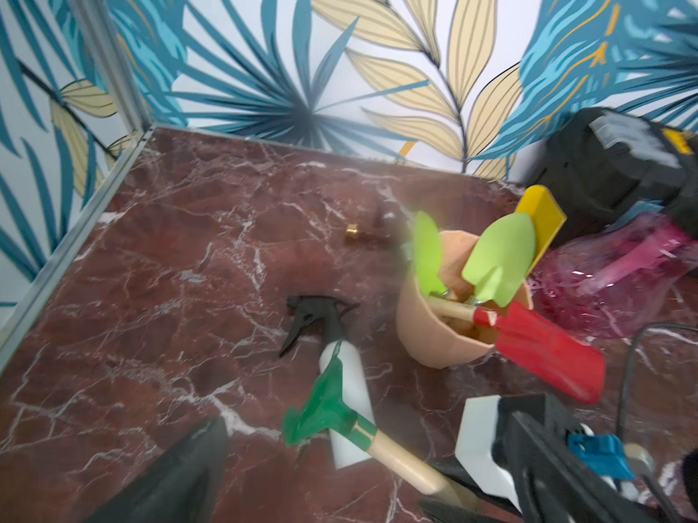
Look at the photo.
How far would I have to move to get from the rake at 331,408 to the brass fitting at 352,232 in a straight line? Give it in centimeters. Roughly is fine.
28 centimeters
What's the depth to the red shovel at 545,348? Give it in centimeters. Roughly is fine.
27 centimeters
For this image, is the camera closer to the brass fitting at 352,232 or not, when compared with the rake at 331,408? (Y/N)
N
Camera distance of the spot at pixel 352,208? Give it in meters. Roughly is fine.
0.52 meters
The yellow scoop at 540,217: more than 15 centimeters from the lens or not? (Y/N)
Y
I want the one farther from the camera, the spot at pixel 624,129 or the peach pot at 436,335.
the spot at pixel 624,129
